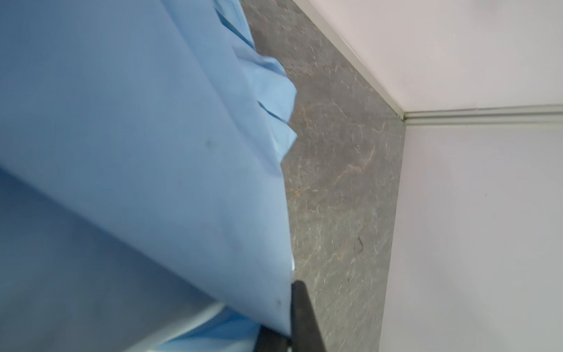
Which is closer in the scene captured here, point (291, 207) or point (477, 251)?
point (291, 207)

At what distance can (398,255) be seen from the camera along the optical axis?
666 millimetres

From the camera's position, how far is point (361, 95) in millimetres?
420

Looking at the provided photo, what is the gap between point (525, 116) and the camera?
0.526m

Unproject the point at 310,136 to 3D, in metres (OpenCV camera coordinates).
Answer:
(0.040, -0.051, 0.319)

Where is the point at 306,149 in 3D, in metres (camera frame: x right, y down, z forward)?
(0.034, -0.034, 0.316)

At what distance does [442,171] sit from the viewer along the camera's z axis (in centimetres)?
64.6

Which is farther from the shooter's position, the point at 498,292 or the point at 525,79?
the point at 498,292

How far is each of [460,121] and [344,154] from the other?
1.407ft

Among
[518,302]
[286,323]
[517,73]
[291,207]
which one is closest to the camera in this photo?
[286,323]

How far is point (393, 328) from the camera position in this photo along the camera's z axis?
682 mm

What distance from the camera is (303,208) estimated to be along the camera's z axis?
12.80 inches

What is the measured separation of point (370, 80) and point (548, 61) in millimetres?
267

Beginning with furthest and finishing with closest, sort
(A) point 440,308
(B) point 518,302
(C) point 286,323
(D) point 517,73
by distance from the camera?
(A) point 440,308 → (B) point 518,302 → (D) point 517,73 → (C) point 286,323

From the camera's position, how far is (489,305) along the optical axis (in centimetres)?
57.1

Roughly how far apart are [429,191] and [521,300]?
0.917ft

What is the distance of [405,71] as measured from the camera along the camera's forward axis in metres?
0.464

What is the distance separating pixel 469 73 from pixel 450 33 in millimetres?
141

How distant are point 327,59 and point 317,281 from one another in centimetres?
31.0

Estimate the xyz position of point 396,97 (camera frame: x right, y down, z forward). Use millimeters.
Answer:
(293, -189, 592)

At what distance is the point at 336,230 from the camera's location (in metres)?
0.405

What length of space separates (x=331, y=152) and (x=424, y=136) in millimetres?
464

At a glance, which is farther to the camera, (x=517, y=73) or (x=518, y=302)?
(x=518, y=302)
